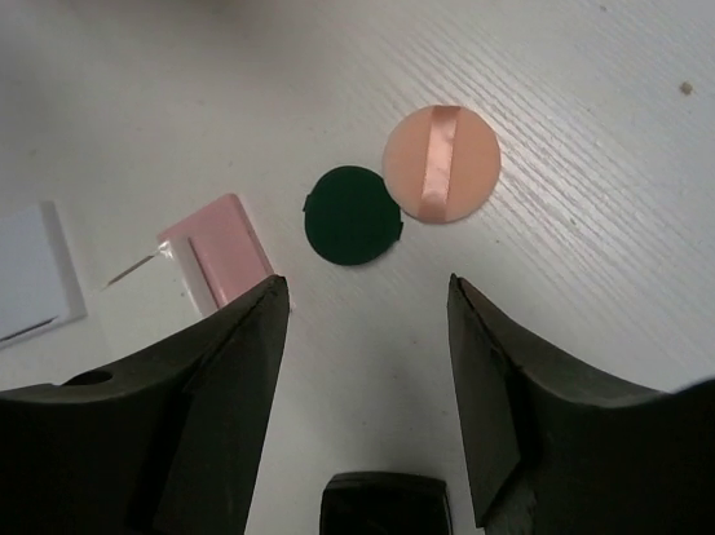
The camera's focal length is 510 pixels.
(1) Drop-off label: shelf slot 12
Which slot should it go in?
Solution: Slot 12
(2) Measure how far the point @ [385, 505] is from the gripper's fingertips. In centimeters, please. A rough figure will do. Answer in a sentence.
Solution: That's about 16 centimetres.
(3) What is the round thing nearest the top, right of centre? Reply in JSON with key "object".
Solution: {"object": "peach disc with a shiny ribbon band, like a powder puff"}
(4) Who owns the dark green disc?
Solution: Can't tell from the photo.
(5) Do we move right or left to line up with the white square @ [20, 274]? Tell me briefly.
Solution: Left, no doubt.
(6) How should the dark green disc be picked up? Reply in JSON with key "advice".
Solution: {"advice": "Grip it gently by opposite edges, without disturbing the disc touching it."}
